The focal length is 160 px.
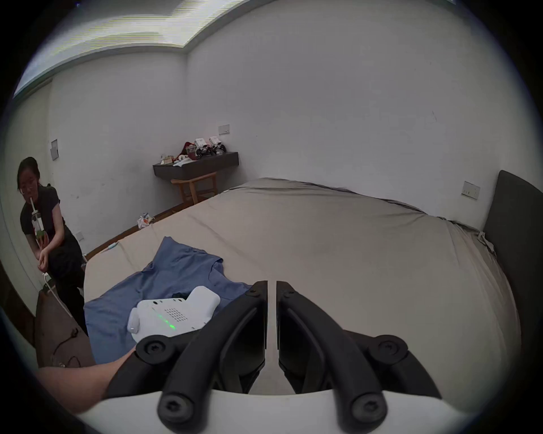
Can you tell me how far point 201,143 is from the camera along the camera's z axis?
1.316 metres

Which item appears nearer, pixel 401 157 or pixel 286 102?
pixel 401 157

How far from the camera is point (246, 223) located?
729 mm

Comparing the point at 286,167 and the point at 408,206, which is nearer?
the point at 408,206

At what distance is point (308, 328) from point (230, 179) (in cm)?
181.6

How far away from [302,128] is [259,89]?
0.539 m

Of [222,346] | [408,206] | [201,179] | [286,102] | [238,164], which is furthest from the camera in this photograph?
[238,164]

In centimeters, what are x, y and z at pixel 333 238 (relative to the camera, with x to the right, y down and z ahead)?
(24.6, 8.3, 60.5)

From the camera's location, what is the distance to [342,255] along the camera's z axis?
0.518m

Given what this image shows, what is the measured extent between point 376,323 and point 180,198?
2.351m

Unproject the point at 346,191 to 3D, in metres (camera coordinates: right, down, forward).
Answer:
(0.543, -0.189, 1.077)

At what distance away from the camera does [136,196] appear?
1506 mm

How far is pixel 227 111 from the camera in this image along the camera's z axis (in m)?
1.344

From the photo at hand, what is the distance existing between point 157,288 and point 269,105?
54.57 inches

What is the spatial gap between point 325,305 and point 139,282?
57.8 centimetres

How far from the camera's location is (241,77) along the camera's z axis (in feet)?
3.568

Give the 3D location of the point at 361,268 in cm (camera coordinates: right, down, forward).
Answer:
(28.9, 16.6, 45.1)

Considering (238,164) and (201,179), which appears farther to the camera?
(238,164)

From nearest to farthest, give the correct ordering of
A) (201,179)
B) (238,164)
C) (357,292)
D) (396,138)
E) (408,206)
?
(357,292)
(396,138)
(408,206)
(201,179)
(238,164)

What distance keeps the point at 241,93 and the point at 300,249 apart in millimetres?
1445

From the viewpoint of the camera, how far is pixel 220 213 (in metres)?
0.831

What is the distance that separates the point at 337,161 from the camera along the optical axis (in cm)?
103.4

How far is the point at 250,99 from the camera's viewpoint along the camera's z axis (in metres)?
1.162
